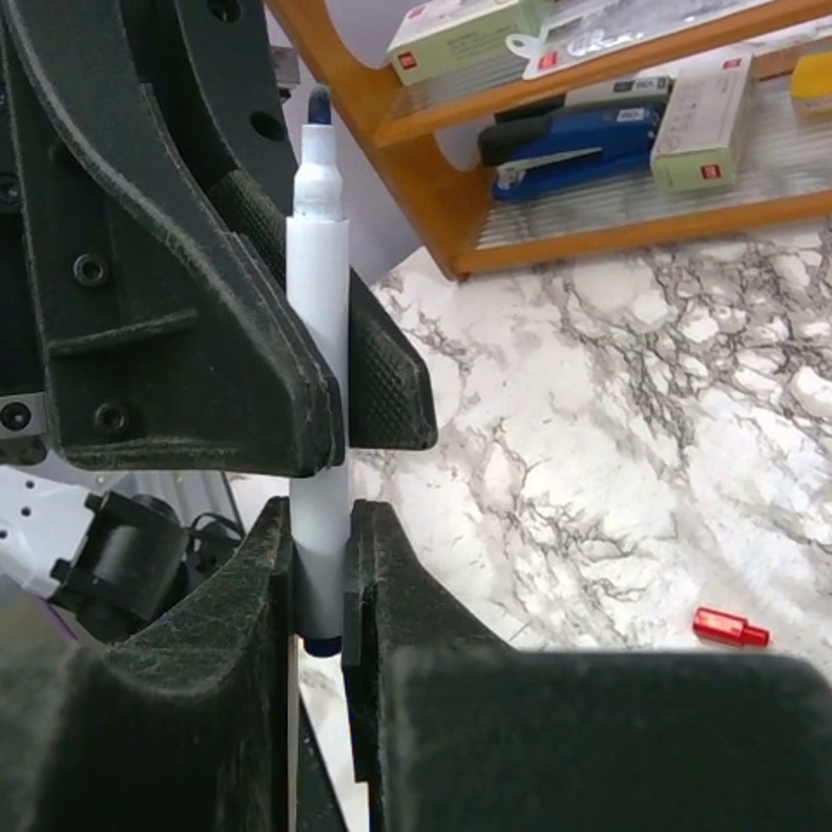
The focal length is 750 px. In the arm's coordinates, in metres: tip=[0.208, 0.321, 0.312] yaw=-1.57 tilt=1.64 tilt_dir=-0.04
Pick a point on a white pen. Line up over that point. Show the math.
White pen: pixel (318, 264)
Spot straight below the gripper: (333, 513)
Gap right in the picture: about 0.029 m
Gap up in the picture: about -0.001 m
Picture right, in the arm's axes = (cos(yaw), sin(yaw)) = (cos(-1.57), sin(-1.57)) = (0.001, -1.000)
Picture up, in the arm's axes = (-sin(yaw), cos(yaw)) = (1.000, 0.001)
Move = gap right * picture right + gap up * picture up = 0.029 * (0.001, -1.000) + (-0.001) * (1.000, 0.001) = (-0.001, -0.029) m
New position = tip + move = (0.208, 0.321) + (-0.001, -0.029) = (0.207, 0.292) m
Length of the move = sqrt((-0.001)^2 + (-0.029)^2) = 0.029 m
Lined up already (within 0.02 m)? 0.029 >= 0.02, so no
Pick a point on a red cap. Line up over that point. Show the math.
Red cap: pixel (721, 628)
Spot straight below the gripper: (333, 513)
Gap right in the picture: about 0.051 m
Gap up in the picture: about 0.093 m (as if seen from straight overhead; perspective puts the point's pixel below the landing spot)
Picture right, in the arm's axes = (cos(yaw), sin(yaw)) = (cos(-1.57), sin(-1.57)) = (0.001, -1.000)
Picture up, in the arm's axes = (-sin(yaw), cos(yaw)) = (1.000, 0.001)
Move = gap right * picture right + gap up * picture up = 0.051 * (0.001, -1.000) + 0.093 * (1.000, 0.001) = (0.093, -0.051) m
New position = tip + move = (0.208, 0.321) + (0.093, -0.051) = (0.301, 0.270) m
Length of the move = sqrt(0.093^2 + (-0.051)^2) = 0.106 m
Lined up already (within 0.02 m)? 0.106 >= 0.02, so no
